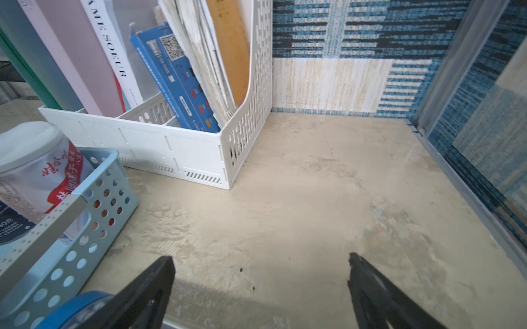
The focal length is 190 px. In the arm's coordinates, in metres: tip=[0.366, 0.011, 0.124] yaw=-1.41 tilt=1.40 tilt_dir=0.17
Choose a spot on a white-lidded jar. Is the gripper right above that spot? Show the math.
White-lidded jar: at (44, 167)
Going straight down, the gripper lands: below the image
Error right in the image ≈ -0.191 m
Error up in the image ≈ 0.079 m
Image right, in the arm's axes = (cos(yaw), sin(yaw)) = (cos(-1.41), sin(-1.41)) = (0.160, -0.987)
Image up, in the arm's axes = (-sin(yaw), cos(yaw)) = (0.987, 0.160)
Move = error right * image right + error up * image up = -0.191 * (0.160, -0.987) + 0.079 * (0.987, 0.160) = (0.047, 0.201) m
Target = tip + move = (0.366, 0.011) + (0.047, 0.201) = (0.413, 0.212) m
Distance to move = sqrt(0.047^2 + 0.201^2) = 0.206 m
Lined up (within 0.02 m)? 0.206 >= 0.02, so no
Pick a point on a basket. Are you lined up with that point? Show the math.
Basket: at (53, 274)
Going straight down, the gripper lands: below the image
Error right in the image ≈ -0.181 m
Error up in the image ≈ 0.025 m
Image right, in the arm's axes = (cos(yaw), sin(yaw)) = (cos(-1.41), sin(-1.41)) = (0.160, -0.987)
Image up, in the arm's axes = (-sin(yaw), cos(yaw)) = (0.987, 0.160)
Move = error right * image right + error up * image up = -0.181 * (0.160, -0.987) + 0.025 * (0.987, 0.160) = (-0.004, 0.183) m
Target = tip + move = (0.366, 0.011) + (-0.004, 0.183) = (0.362, 0.194) m
Distance to move = sqrt((-0.004)^2 + 0.183^2) = 0.183 m
Lined up (within 0.02 m)? 0.183 >= 0.02, so no
